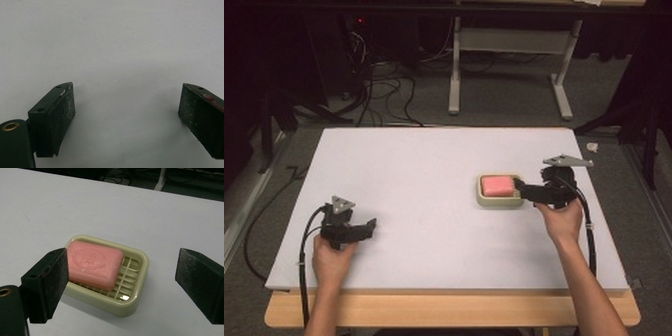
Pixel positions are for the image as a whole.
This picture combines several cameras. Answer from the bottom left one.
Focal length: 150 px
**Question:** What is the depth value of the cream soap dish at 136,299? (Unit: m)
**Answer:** 0.173

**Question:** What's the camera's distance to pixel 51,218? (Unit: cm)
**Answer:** 31.3

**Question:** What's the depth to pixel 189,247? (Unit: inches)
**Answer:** 9.8

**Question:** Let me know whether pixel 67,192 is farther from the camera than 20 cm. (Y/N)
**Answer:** Y

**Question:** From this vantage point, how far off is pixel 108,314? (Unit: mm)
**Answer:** 193

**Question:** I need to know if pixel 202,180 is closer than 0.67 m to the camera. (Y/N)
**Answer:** N

